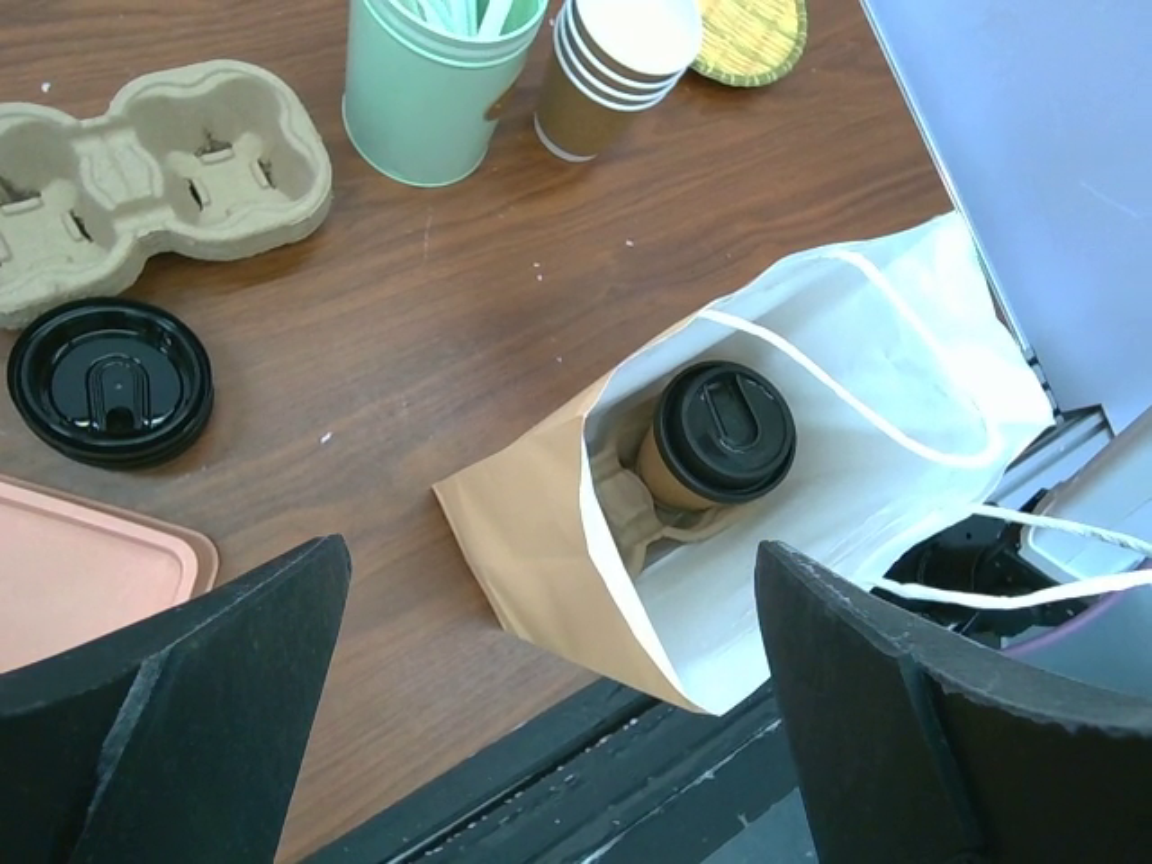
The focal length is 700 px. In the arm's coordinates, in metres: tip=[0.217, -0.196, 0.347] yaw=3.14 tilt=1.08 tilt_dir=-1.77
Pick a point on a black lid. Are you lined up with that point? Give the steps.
Black lid: pixel (110, 377)
Going straight down, the gripper lands at: (395, 574)
Gap right in the image ≈ -0.160 m
Gap up in the image ≈ 0.104 m
Image right, in the arm's axes = (cos(yaw), sin(yaw)) = (cos(3.14), sin(3.14)) = (-1.000, 0.002)
Image up, in the arm's axes = (-sin(yaw), cos(yaw)) = (-0.002, -1.000)
Move = gap right * image right + gap up * image up = -0.160 * (-1.000, 0.002) + 0.104 * (-0.002, -1.000) = (0.160, -0.104) m
Goal = tip + move = (0.217, -0.196) + (0.160, -0.104) = (0.377, -0.300) m
Distance to move = sqrt(0.160^2 + (-0.104)^2) = 0.191 m
Lined up (within 0.02 m)? 0.191 >= 0.02, so no
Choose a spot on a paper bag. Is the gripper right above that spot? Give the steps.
Paper bag: pixel (909, 387)
Going straight down, the gripper lands at: (395, 574)
Gap right in the image ≈ 0.233 m
Gap up in the image ≈ 0.092 m
Image right, in the arm's axes = (cos(yaw), sin(yaw)) = (cos(3.14), sin(3.14)) = (-1.000, 0.002)
Image up, in the arm's axes = (-sin(yaw), cos(yaw)) = (-0.002, -1.000)
Move = gap right * image right + gap up * image up = 0.233 * (-1.000, 0.002) + 0.092 * (-0.002, -1.000) = (-0.233, -0.092) m
Goal = tip + move = (0.217, -0.196) + (-0.233, -0.092) = (-0.016, -0.288) m
Distance to move = sqrt((-0.233)^2 + (-0.092)^2) = 0.251 m
Lined up (within 0.02 m)? 0.251 >= 0.02, so no
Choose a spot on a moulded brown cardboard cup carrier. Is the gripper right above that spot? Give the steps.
Moulded brown cardboard cup carrier: pixel (206, 162)
Going straight down, the gripper lands at: (395, 574)
Gap right in the image ≈ -0.131 m
Gap up in the image ≈ 0.250 m
Image right, in the arm's axes = (cos(yaw), sin(yaw)) = (cos(3.14), sin(3.14)) = (-1.000, 0.002)
Image up, in the arm's axes = (-sin(yaw), cos(yaw)) = (-0.002, -1.000)
Move = gap right * image right + gap up * image up = -0.131 * (-1.000, 0.002) + 0.250 * (-0.002, -1.000) = (0.131, -0.250) m
Goal = tip + move = (0.217, -0.196) + (0.131, -0.250) = (0.348, -0.446) m
Distance to move = sqrt(0.131^2 + (-0.250)^2) = 0.282 m
Lined up (within 0.02 m)? 0.282 >= 0.02, so no
